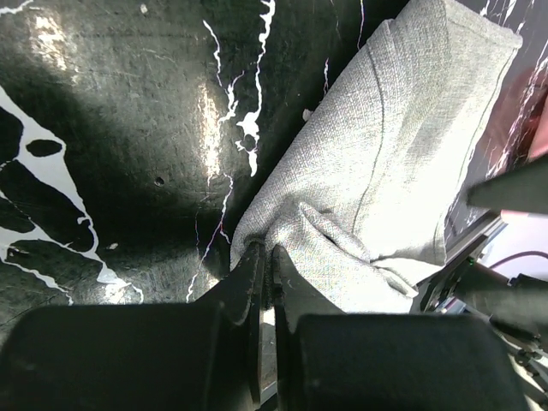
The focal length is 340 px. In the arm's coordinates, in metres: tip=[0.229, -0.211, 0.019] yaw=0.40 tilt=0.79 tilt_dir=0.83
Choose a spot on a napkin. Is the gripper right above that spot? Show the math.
Napkin: at (394, 163)
Spot straight below the gripper: (271, 251)
Error right in the image ≈ 0.113 m
Error up in the image ≈ 0.005 m
Image right, in the arm's axes = (cos(yaw), sin(yaw)) = (cos(0.40), sin(0.40)) = (0.921, 0.389)
Image up, in the arm's axes = (-sin(yaw), cos(yaw)) = (-0.389, 0.921)
Move = error right × image right + error up × image up = 0.113 × (0.921, 0.389) + 0.005 × (-0.389, 0.921) = (0.102, 0.049) m
New position = tip + move = (0.229, -0.211) + (0.102, 0.049) = (0.331, -0.162) m
Distance to move = √(0.102² + 0.049²) = 0.113 m
Lined up (within 0.02 m)? 0.113 ≥ 0.02, so no
